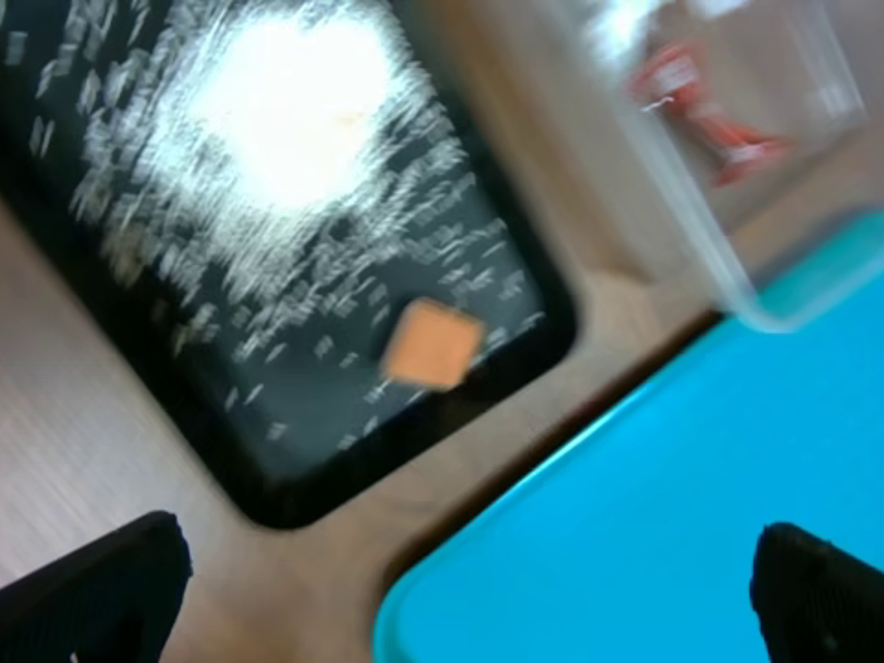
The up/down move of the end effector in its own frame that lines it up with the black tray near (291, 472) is 4.9 in down.
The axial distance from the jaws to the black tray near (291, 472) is 6.7 in.
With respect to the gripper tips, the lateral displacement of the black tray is 3.6 in to the left.
